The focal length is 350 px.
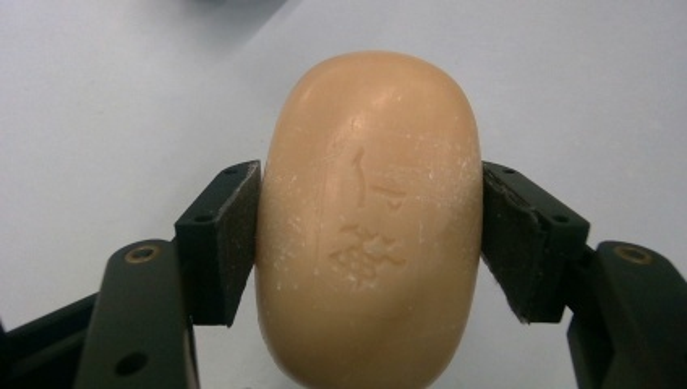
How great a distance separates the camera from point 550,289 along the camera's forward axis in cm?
7.6

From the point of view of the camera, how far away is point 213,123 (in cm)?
20.7

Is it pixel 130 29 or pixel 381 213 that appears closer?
pixel 381 213

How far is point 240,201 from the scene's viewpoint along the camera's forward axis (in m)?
0.09

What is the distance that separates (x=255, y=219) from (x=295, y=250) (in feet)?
0.07

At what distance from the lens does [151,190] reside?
7.84 inches

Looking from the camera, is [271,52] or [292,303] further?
[271,52]

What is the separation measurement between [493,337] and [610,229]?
3.31 inches

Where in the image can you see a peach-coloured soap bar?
(368, 221)

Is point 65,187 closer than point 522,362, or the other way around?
point 522,362

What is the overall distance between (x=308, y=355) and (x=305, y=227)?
3.0cm

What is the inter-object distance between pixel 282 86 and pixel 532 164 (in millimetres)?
148

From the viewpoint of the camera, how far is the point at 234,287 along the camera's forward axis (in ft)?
0.27

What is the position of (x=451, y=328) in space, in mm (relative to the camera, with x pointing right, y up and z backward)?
(27, -33, -87)

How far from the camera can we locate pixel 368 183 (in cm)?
8.1

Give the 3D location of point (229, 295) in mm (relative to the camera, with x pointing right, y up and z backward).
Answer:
(-26, -23, -79)

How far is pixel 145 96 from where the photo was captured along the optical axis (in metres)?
0.21

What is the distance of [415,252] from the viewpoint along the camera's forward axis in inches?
3.20
